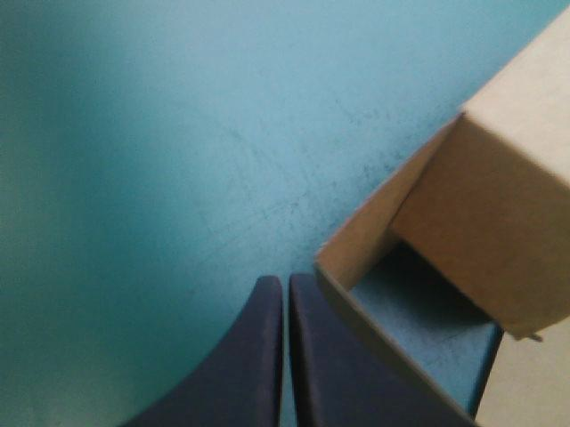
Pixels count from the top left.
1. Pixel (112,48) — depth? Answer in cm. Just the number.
41.4
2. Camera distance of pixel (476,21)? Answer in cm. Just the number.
45.4
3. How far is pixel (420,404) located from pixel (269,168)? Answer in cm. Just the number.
33.2
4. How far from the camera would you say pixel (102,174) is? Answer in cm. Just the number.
37.5
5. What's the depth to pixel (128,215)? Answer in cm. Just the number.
36.5
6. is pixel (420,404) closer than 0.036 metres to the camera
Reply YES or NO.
NO
